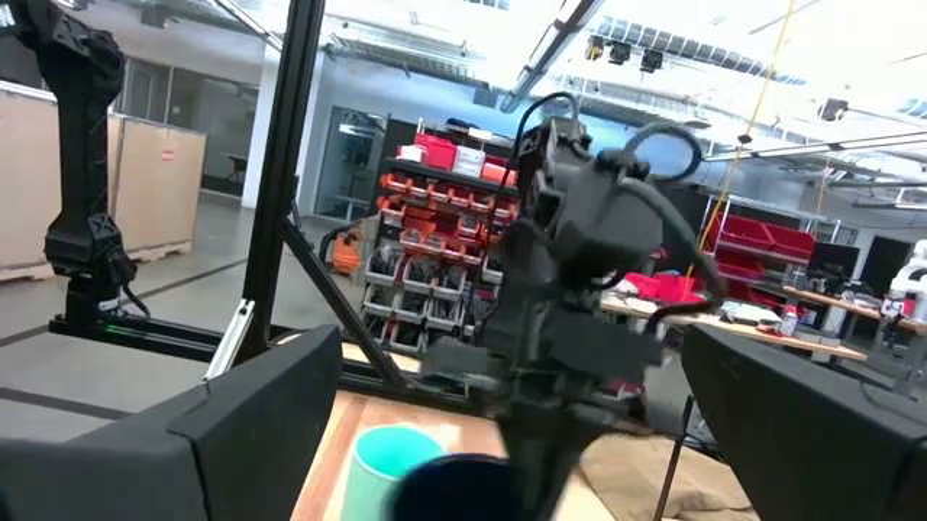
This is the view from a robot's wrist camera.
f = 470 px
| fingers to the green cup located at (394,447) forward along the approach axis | 256 mm. |
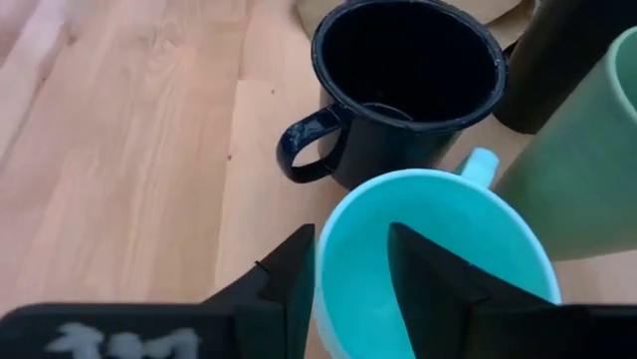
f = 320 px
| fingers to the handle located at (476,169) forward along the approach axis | 42 mm. |
